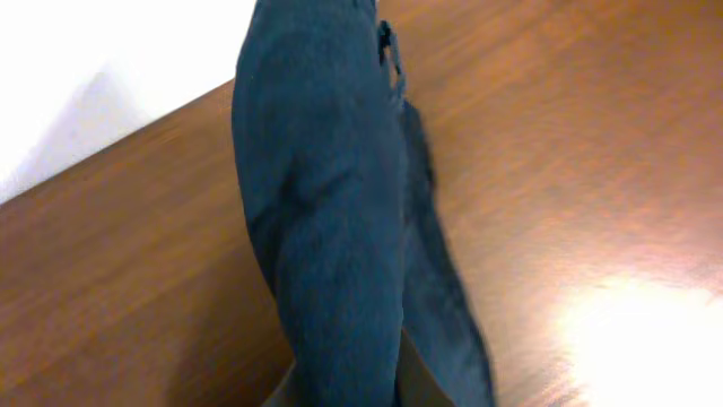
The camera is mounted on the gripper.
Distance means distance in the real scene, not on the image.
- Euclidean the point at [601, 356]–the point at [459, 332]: 12.2 centimetres
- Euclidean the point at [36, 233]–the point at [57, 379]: 12.7 centimetres
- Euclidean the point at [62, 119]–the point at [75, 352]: 19.1 centimetres
